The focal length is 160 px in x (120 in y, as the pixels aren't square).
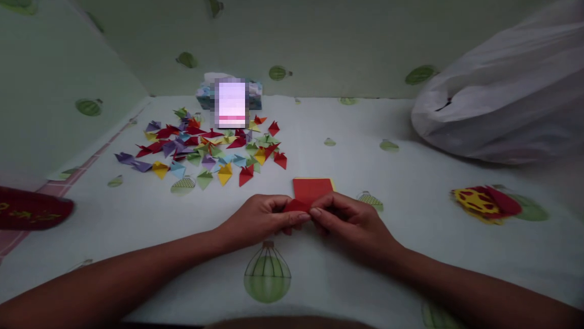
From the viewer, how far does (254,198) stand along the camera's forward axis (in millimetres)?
216

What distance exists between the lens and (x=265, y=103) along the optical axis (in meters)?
0.482

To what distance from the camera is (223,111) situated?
0.404 m

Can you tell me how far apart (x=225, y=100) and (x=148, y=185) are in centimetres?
33.7

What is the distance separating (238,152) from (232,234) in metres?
0.226

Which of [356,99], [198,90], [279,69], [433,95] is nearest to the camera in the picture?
[433,95]

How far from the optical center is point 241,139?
1.195 feet

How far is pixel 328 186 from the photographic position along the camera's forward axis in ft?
1.021

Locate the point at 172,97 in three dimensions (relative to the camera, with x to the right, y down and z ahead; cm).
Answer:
(-38.8, -29.0, 44.7)

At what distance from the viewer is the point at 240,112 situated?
414mm

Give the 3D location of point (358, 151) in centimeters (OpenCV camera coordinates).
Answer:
(14.7, -3.8, 38.6)

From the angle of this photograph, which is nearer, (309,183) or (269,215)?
(269,215)

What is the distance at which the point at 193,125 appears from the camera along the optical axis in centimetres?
36.3

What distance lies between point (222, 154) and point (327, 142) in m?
0.251

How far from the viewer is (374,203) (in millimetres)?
310

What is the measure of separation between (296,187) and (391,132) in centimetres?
32.1

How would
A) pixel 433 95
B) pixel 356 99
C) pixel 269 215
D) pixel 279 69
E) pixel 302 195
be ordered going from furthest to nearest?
pixel 356 99 > pixel 279 69 > pixel 433 95 > pixel 302 195 > pixel 269 215

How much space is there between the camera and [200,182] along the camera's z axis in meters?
0.285

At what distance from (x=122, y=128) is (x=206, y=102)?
23.5cm

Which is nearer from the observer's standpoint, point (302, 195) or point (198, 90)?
point (302, 195)

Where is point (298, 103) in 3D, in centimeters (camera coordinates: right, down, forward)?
(1.6, -25.2, 49.8)

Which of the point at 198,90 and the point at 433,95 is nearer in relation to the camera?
the point at 433,95

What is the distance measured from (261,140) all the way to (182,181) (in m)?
0.205
